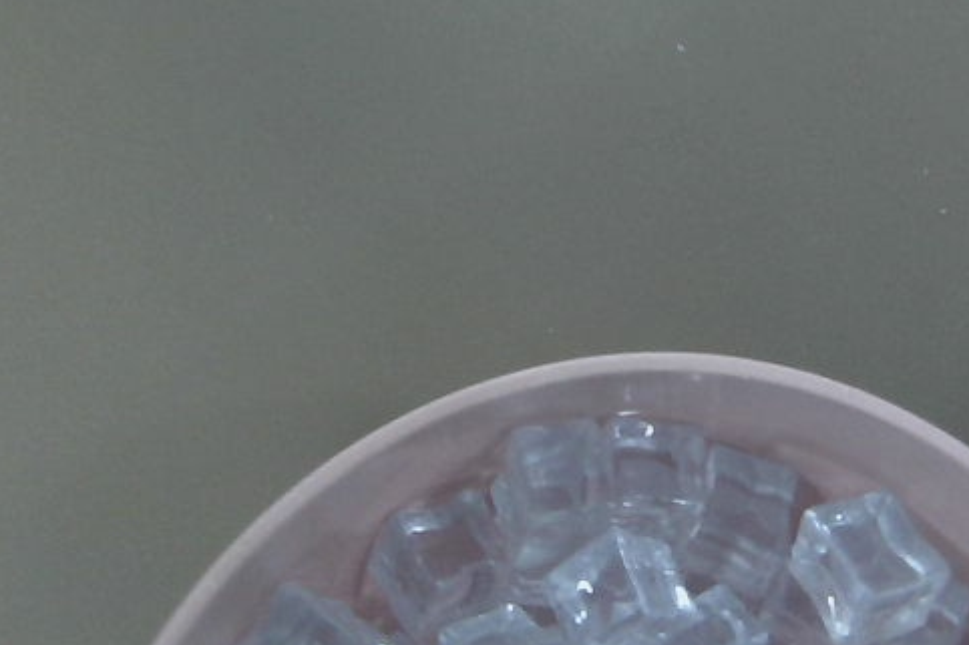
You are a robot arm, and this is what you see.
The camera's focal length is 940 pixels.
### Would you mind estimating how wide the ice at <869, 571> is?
Just about 0.025 m.

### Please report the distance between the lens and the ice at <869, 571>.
Roughly 0.186 m.

